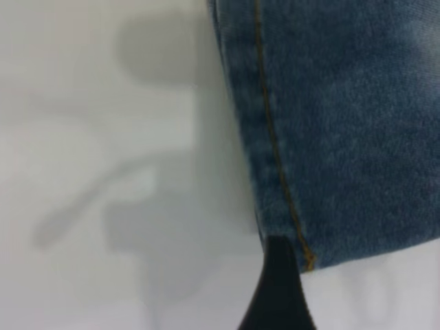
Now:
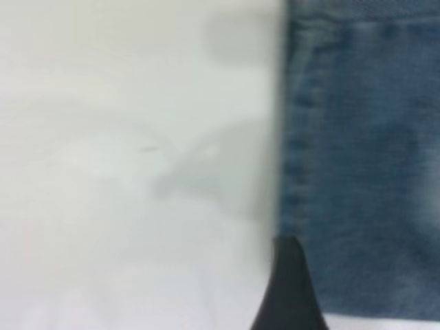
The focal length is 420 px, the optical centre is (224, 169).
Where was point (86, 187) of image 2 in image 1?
out of view
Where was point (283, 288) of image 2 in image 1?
on the gripper
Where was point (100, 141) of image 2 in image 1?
out of view
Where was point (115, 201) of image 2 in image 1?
out of view
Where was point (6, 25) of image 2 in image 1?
out of view
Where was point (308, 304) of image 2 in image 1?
on the gripper
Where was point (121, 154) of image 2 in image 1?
out of view
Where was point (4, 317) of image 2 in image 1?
out of view
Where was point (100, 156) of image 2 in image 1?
out of view
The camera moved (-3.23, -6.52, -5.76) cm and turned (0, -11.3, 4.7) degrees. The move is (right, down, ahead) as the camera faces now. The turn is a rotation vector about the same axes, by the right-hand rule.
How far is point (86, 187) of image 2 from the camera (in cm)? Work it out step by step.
Same point in image 1: out of view, so can't triangulate
Estimated depth ≈ 33.9 cm
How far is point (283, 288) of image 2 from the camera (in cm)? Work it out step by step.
Same point in image 1: it moves with the camera, so can't triangulate
Estimated depth ≈ 9.6 cm
